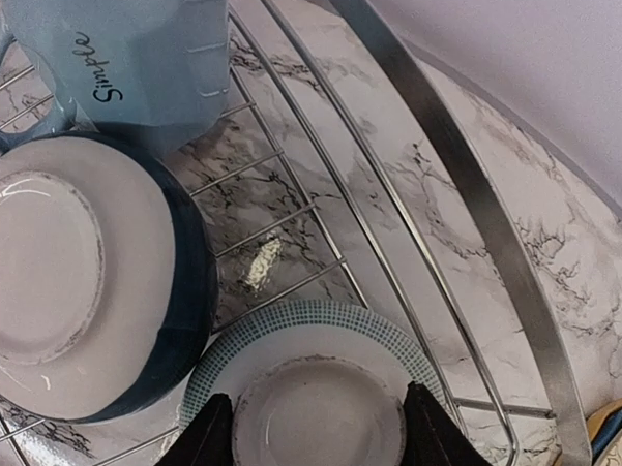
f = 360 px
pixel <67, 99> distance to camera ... 4.0 inches
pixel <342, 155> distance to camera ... 7.9 inches
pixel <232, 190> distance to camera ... 7.3 inches
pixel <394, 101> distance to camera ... 8.5 inches
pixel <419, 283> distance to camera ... 7.8 inches
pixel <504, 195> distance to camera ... 8.8 inches
